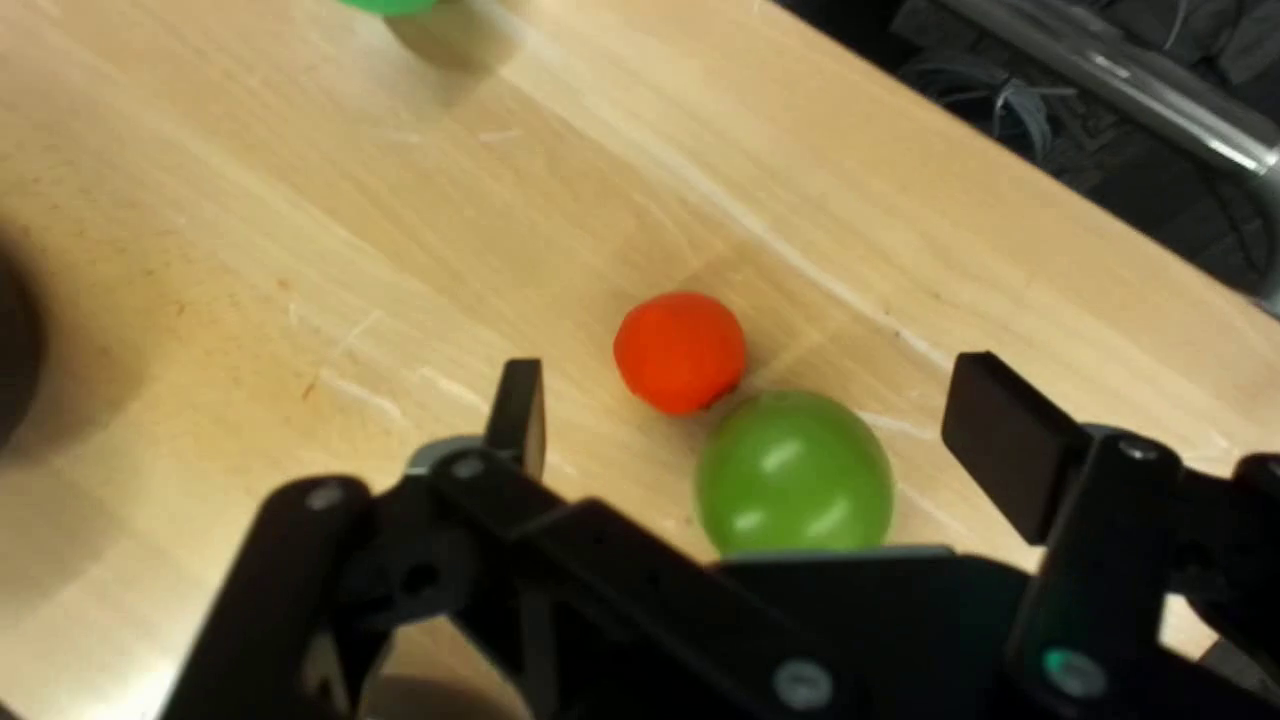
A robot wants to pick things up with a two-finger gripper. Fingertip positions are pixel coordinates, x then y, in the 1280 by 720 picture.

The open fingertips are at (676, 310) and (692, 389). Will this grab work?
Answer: No

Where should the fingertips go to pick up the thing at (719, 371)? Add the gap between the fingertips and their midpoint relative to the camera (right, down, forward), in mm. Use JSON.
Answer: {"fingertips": [[630, 278], [736, 421]], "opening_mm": 65, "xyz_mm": [15, -5, 269]}

